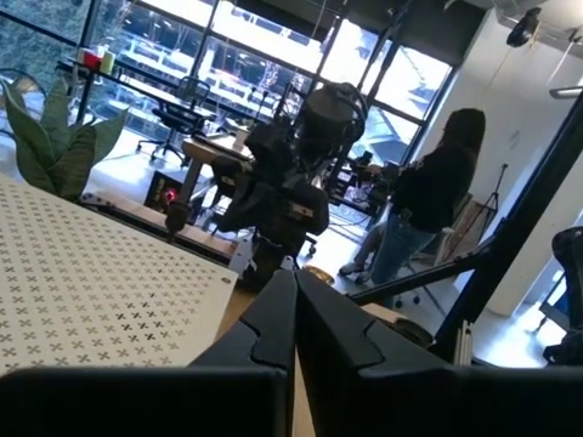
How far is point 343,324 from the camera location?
0.07 meters

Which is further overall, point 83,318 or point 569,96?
point 569,96

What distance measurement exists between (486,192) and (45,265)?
543.6 centimetres

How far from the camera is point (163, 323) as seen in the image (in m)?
0.27

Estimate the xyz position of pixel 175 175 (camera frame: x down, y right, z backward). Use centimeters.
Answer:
(-30.3, -82.0, -271.8)

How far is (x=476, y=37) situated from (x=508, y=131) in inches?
46.18

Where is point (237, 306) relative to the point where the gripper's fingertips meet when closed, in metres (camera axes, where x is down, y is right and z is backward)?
(0.130, -0.095, -0.556)

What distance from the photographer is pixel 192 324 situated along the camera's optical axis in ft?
0.93

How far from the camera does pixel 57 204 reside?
1.190 ft

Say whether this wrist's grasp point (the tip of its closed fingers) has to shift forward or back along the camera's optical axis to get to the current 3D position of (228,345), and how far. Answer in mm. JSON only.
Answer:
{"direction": "back", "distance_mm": 46}

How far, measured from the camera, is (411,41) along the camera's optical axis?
4830 mm

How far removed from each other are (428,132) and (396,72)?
82.1 centimetres

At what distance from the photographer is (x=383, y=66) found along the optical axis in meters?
4.80

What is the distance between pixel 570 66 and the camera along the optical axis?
477.7 centimetres

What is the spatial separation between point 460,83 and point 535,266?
7.477ft

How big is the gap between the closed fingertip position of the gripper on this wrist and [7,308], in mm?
210

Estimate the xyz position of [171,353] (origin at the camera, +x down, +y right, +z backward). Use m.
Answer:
(0.088, -0.078, -0.248)

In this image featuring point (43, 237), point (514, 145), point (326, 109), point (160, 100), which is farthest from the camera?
point (514, 145)

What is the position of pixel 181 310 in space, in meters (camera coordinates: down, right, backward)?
(0.070, -0.084, -0.293)

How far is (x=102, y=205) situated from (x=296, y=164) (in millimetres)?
463

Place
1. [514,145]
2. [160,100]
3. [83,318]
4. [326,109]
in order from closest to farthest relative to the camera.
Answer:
[83,318] → [326,109] → [160,100] → [514,145]

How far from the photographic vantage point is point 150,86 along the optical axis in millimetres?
4356

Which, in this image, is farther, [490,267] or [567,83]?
[567,83]

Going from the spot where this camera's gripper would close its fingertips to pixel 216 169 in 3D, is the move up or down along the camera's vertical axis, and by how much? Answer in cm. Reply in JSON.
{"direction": "up", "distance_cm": 9.0}

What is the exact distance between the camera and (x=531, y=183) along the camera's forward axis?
697 mm

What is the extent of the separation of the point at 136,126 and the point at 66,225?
449.7cm

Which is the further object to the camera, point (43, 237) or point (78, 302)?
point (43, 237)
